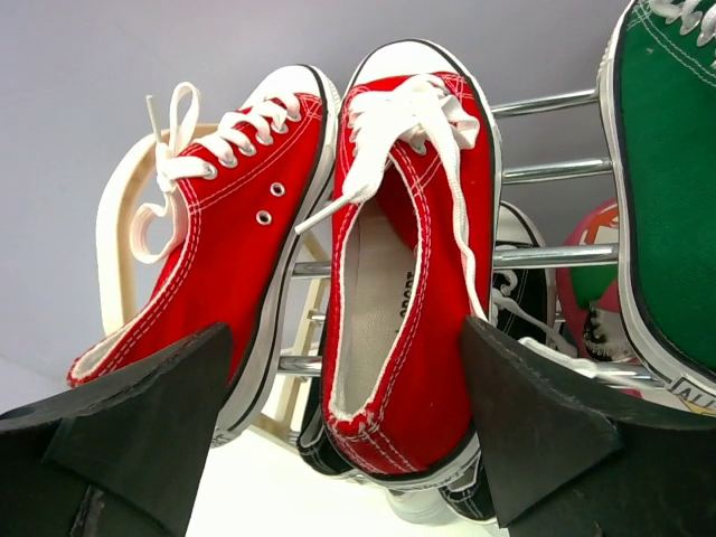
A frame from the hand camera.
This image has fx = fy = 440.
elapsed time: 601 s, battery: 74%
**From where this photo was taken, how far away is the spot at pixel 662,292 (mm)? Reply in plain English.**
Maybe 146 millimeters.

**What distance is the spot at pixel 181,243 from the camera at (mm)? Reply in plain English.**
Depth: 200 millimeters.

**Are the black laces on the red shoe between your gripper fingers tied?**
The laces on that red shoe are white, not black, and they are tied.

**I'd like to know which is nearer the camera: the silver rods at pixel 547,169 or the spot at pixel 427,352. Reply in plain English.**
Closer: the spot at pixel 427,352

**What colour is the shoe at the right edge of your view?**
The shoe at the right edge is green.

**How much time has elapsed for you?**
601 s

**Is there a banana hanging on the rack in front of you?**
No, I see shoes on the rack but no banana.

